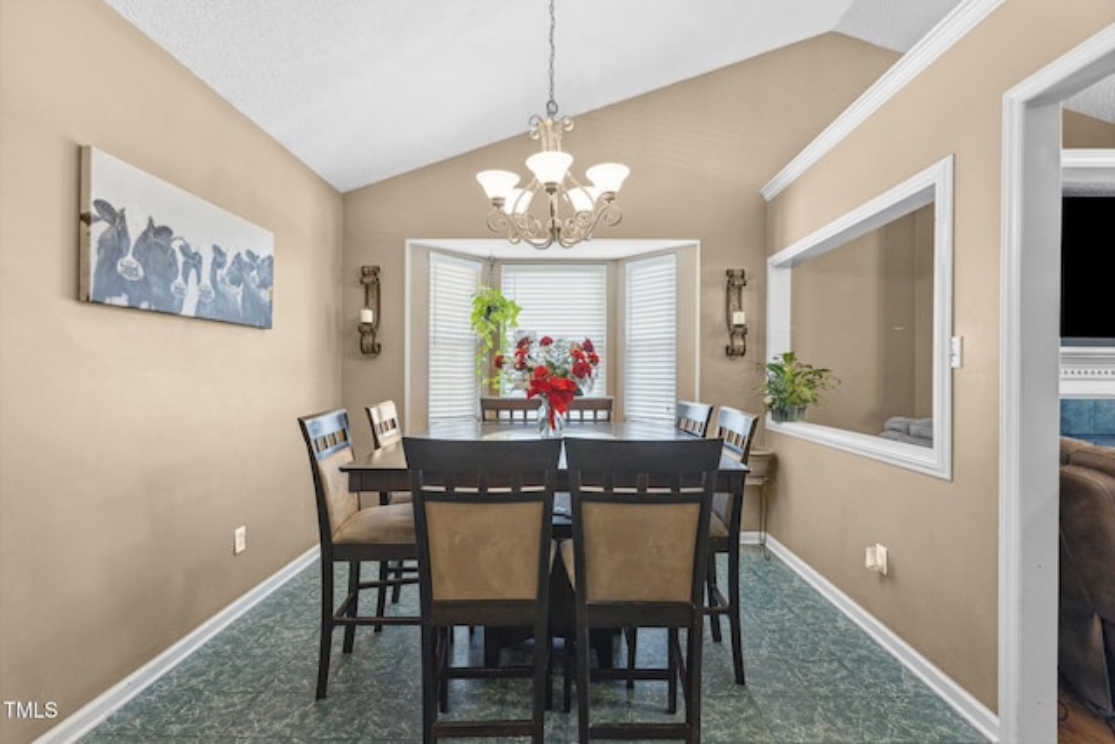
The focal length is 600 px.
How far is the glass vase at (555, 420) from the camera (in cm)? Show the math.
Endpoints: (547, 396), (547, 438)
Real span ≈ 20.1 cm
Span in pixels = 438 - 396 = 42 px
Distance from the camera = focal length · real span / span in pixels = 600 · 20.1 / 42 = 287.1 cm
